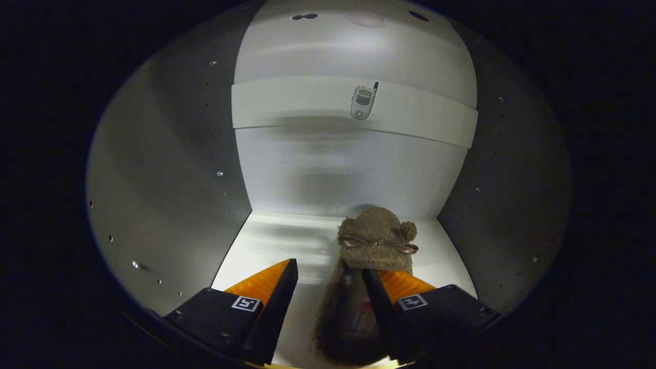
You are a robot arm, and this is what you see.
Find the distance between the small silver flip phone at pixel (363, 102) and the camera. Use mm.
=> 166
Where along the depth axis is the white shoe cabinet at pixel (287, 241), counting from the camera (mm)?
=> 212
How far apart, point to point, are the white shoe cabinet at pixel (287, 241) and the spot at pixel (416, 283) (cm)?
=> 17.2
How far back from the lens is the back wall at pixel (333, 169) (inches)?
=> 8.7
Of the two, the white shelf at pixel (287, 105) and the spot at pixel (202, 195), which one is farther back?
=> white shelf at pixel (287, 105)
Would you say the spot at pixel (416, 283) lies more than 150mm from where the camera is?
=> No
